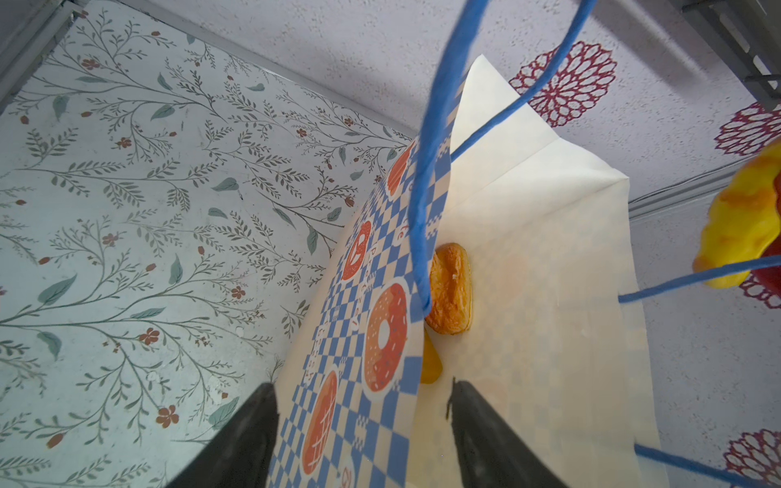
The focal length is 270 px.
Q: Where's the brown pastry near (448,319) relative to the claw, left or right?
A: right
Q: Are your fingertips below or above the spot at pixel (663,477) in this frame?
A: above
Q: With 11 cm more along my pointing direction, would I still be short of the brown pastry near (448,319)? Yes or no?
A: yes
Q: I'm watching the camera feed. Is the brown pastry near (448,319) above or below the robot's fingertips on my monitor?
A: above
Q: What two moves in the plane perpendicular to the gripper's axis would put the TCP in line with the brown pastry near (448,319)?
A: right by 9.2 cm, then down by 11.8 cm
